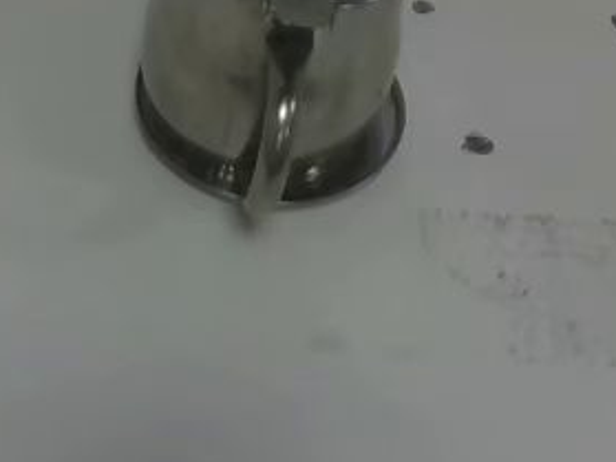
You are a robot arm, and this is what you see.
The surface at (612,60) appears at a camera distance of 415 millimeters.
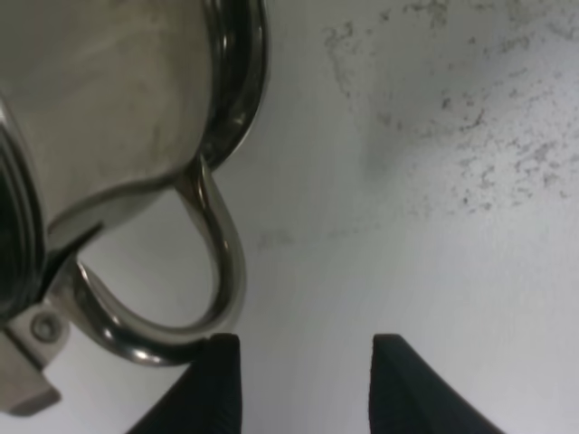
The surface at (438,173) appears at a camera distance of 138 millimeters.
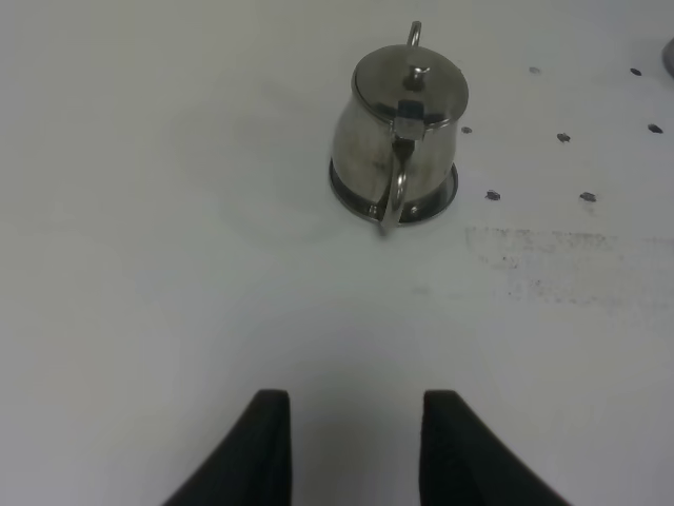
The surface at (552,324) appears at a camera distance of 327 millimeters.
